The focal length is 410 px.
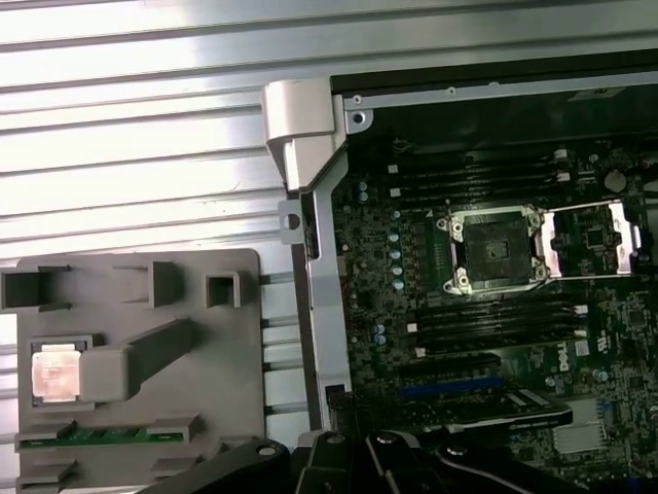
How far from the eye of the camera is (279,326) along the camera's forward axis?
37.6cm

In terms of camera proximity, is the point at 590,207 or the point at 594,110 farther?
the point at 590,207

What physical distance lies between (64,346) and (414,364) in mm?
305

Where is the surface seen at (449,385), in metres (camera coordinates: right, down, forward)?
(0.107, 0.117, 0.354)

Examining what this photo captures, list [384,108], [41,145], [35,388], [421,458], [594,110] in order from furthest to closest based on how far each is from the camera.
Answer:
1. [41,145]
2. [35,388]
3. [594,110]
4. [384,108]
5. [421,458]

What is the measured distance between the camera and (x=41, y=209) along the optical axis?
1.227 feet

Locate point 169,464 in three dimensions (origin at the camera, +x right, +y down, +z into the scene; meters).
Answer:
(-0.136, 0.184, 0.349)

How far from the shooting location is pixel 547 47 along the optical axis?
0.386 metres

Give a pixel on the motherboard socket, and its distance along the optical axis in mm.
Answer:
(497, 247), 359 mm

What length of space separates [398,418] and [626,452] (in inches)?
8.98

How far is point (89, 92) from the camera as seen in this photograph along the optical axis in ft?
1.239

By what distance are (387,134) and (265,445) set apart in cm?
23.2

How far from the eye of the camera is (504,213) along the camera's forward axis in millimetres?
361

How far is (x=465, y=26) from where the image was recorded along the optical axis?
1.266 feet

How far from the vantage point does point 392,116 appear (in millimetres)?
227

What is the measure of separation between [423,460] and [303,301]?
0.254 metres

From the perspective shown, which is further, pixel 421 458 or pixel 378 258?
pixel 378 258

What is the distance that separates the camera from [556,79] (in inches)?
8.41
